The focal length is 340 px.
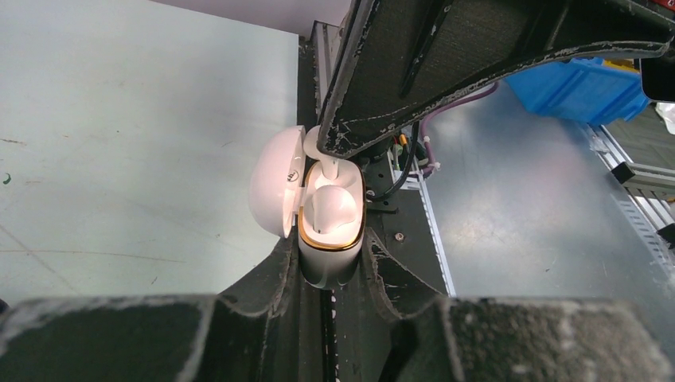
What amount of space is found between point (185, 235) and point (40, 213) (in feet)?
0.38

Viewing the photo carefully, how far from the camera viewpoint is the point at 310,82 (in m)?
0.51

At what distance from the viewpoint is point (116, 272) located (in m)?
0.27

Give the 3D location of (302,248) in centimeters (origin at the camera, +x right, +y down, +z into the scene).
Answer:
(-1.2, 1.8, 10.9)

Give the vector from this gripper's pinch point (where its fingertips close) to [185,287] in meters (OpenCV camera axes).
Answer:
(-0.124, 0.061, 0.130)

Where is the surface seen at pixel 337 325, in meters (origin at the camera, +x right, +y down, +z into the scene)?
(-0.002, 0.113, 0.289)

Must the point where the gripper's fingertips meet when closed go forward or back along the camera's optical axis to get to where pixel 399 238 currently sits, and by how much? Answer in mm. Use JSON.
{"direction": "forward", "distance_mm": 210}

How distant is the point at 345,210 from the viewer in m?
0.11

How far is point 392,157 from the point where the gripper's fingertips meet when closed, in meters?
0.30

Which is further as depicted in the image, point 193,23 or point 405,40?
point 193,23

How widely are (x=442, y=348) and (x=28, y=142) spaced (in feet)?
1.39

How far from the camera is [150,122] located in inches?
14.74

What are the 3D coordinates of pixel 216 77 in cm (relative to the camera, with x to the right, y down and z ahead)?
(-16.4, -15.1, 45.0)

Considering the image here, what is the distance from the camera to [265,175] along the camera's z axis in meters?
0.10

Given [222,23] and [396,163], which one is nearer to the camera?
[396,163]

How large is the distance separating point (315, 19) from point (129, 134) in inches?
15.57

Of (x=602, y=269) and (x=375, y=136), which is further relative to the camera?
(x=602, y=269)

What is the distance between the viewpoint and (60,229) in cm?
27.9

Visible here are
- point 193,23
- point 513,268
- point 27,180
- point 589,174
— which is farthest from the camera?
point 589,174

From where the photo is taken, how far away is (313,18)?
0.61m

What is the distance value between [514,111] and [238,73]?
0.47 metres

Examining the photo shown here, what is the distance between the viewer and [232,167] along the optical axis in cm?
36.7

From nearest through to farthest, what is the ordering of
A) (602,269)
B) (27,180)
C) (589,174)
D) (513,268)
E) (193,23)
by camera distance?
(27,180) < (513,268) < (602,269) < (193,23) < (589,174)

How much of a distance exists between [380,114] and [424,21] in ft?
0.10

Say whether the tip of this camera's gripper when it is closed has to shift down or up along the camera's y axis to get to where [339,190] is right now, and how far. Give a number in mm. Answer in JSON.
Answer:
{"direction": "up", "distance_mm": 18}

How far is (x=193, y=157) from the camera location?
362 millimetres

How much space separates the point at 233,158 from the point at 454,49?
12.18 inches
